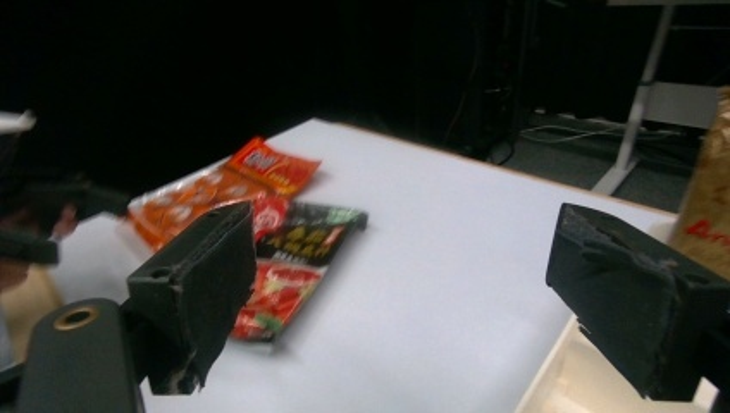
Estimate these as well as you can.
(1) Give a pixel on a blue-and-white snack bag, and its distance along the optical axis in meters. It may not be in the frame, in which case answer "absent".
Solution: absent
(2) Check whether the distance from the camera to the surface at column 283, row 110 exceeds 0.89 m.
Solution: Yes.
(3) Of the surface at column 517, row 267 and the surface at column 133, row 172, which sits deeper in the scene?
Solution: The surface at column 133, row 172.
